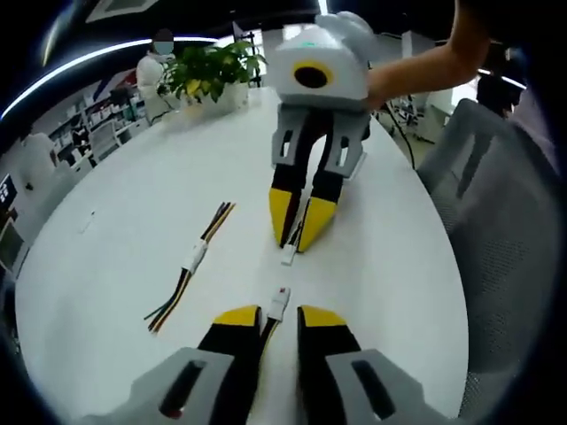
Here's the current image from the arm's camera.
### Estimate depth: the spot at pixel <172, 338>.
about 10.6 cm

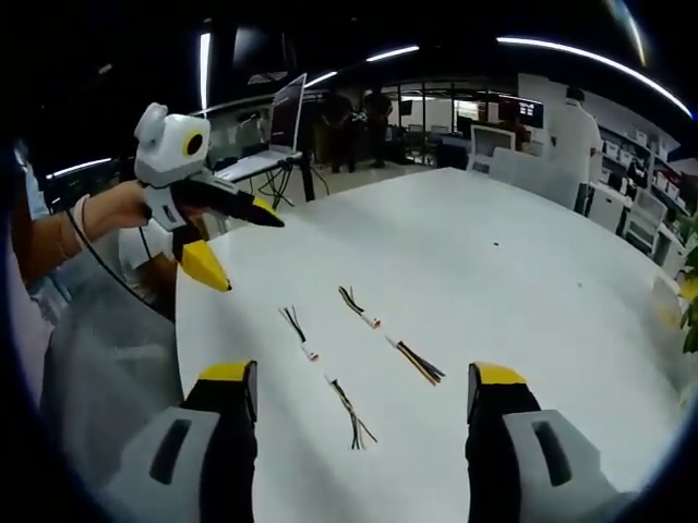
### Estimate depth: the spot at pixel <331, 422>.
about 18.4 cm

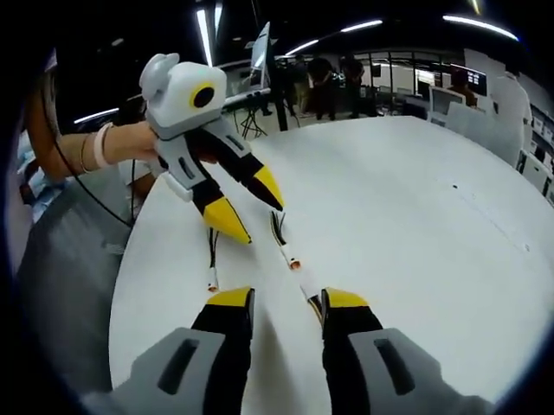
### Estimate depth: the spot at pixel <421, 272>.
about 13.6 cm

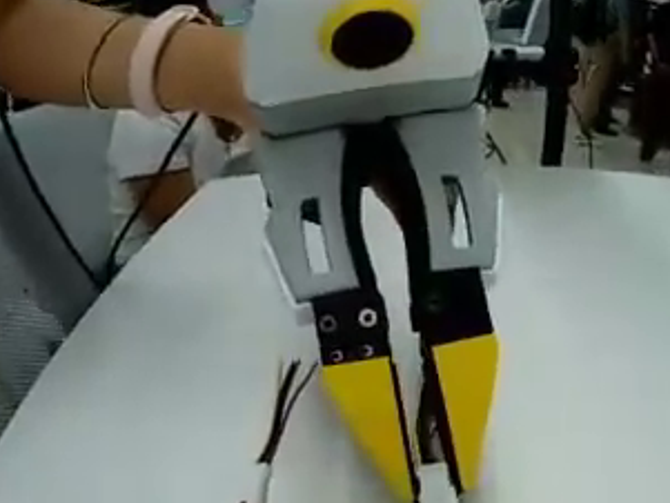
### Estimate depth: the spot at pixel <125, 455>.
about 20.1 cm

